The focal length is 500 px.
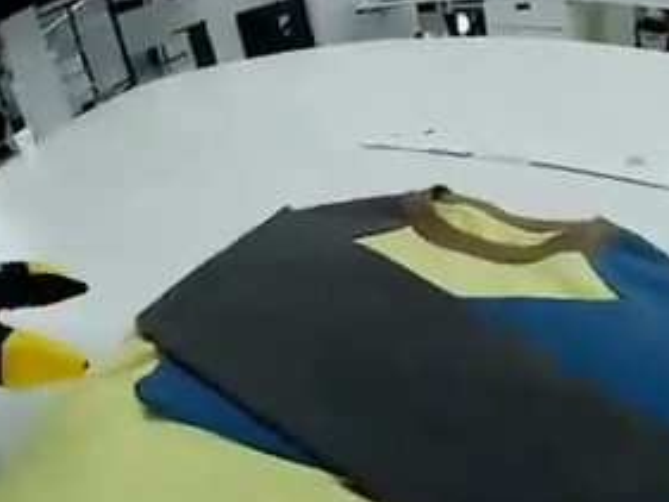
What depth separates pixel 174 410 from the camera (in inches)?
9.42

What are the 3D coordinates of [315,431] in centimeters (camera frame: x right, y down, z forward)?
(-0.9, 7.6, 20.4)

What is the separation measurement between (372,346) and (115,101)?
66.44 inches

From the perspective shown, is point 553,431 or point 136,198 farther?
point 136,198

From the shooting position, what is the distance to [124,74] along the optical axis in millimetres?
5693

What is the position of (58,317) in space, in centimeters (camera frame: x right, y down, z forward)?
(-23.0, 4.4, 37.0)

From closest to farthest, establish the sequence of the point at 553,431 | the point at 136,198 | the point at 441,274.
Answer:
the point at 553,431 < the point at 441,274 < the point at 136,198

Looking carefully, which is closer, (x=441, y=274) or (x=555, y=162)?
(x=441, y=274)

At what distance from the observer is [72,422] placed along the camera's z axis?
0.255 metres

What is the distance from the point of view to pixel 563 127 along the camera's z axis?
0.454 metres

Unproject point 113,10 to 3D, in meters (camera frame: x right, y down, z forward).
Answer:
(-2.818, -3.074, 5.364)

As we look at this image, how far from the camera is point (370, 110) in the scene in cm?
61.4

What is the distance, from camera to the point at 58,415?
0.265 meters

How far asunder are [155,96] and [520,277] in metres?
1.317

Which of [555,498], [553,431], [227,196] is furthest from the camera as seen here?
[227,196]

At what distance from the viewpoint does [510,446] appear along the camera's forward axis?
17.2 cm

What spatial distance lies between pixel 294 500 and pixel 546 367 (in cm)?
12.1

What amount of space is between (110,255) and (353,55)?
74.5cm

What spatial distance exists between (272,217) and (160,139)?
490 millimetres

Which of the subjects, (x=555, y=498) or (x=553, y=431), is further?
(x=553, y=431)

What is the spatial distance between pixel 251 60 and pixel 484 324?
52.33 inches

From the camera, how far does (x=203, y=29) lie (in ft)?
10.107

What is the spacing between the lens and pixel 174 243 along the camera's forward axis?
0.415 m
